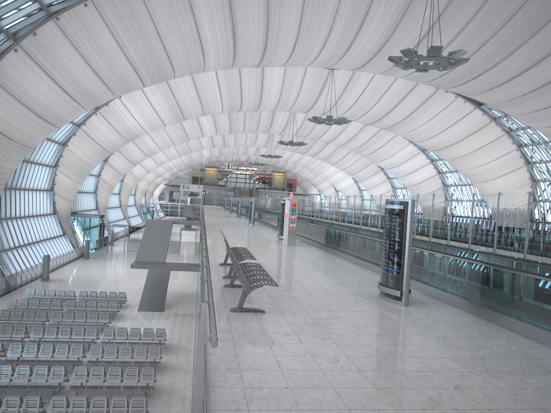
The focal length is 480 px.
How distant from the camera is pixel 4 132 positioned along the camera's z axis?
27.5 meters

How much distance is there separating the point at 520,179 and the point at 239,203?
30.3 metres

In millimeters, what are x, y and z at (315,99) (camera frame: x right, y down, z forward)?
(4054, -10855, 48253)

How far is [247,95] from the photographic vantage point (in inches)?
1845

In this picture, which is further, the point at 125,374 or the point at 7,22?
the point at 7,22

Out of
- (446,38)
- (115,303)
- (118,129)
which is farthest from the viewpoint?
(118,129)

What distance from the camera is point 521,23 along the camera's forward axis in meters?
28.0

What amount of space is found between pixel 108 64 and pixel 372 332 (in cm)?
2573

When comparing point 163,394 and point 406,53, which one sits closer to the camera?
point 163,394

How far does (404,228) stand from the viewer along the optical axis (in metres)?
8.45

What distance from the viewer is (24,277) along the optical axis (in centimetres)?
3269

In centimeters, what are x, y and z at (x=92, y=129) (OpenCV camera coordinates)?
(-1682, -706, 4393)

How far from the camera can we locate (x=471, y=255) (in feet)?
34.8

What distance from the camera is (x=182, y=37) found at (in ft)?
90.6

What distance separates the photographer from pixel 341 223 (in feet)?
70.2

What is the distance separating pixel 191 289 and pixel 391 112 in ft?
92.1

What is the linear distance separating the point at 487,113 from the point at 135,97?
33.5m

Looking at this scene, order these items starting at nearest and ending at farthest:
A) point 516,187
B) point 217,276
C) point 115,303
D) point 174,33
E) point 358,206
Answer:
point 217,276 < point 358,206 < point 115,303 < point 174,33 < point 516,187

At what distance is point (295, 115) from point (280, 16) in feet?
120

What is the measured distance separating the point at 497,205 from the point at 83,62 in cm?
2396

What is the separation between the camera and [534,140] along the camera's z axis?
4582 centimetres

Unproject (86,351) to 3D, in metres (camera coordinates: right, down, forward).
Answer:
(-7.32, 5.65, 18.52)

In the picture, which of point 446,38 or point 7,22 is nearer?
point 7,22
